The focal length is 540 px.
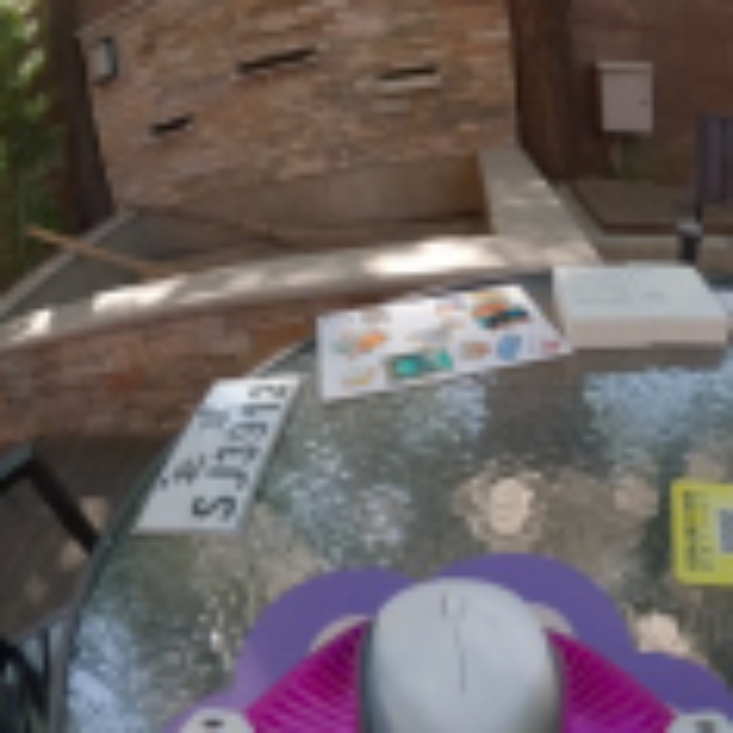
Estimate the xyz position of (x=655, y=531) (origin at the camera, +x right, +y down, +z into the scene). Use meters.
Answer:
(0.168, 0.094, 0.276)

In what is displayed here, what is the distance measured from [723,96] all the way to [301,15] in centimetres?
258.0

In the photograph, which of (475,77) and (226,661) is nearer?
(226,661)

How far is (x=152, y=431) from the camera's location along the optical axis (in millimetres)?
1807

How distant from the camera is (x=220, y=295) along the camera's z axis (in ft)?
4.85

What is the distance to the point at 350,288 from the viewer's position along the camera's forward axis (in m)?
1.39

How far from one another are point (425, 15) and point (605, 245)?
1.68 m

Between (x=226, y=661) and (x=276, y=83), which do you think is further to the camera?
(x=276, y=83)

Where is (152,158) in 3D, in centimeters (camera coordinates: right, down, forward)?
(-142.5, -136.7, 314.7)

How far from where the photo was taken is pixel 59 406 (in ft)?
5.90

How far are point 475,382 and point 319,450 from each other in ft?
0.45

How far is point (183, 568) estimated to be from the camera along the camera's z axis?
1.054ft

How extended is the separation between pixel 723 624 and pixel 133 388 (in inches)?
70.04

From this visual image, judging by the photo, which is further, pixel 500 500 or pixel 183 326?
pixel 183 326

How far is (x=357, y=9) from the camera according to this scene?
2.54 meters

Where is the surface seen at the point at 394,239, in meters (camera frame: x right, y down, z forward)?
(0.135, -0.690, 2.884)

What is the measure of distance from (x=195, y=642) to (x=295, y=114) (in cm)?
314.0

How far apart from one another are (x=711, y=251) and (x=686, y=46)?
1662 millimetres

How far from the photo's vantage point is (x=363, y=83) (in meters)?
2.79

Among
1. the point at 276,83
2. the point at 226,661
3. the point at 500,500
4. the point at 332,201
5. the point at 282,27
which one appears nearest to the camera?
the point at 226,661

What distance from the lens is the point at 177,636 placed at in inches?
10.87

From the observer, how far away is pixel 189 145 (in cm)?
308.5

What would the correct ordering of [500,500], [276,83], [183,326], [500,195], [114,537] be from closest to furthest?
1. [500,500]
2. [114,537]
3. [183,326]
4. [500,195]
5. [276,83]
